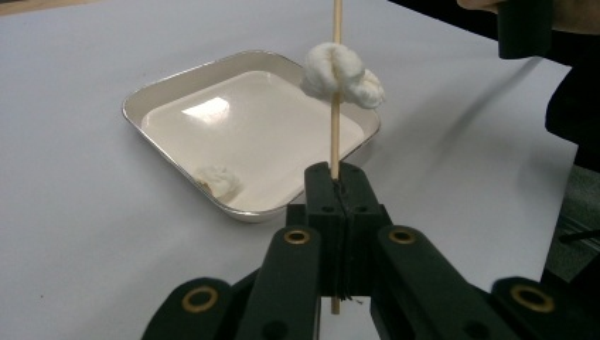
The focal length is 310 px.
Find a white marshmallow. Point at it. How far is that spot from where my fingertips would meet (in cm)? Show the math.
Where the fingertips would meet: at (326, 190), depth ≈ 11.4 cm
White marshmallow: at (336, 74), depth ≈ 10.9 cm
Forward = object depth − fingertip depth = 10.9 − 11.4 = -0.5 cm
Right of the fingertips ≈ 0.3 cm
Down from the fingertips ≈ -4.1 cm
Straight-line distance = √(forward² + right² + down²) = √((-0.5)² + 0.3² + (-4.1)²) = 4.1 cm
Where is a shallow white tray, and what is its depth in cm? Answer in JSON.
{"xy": [228, 115], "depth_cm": 24.6}
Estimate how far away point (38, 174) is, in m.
0.186
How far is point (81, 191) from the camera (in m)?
0.182
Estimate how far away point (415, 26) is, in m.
0.446
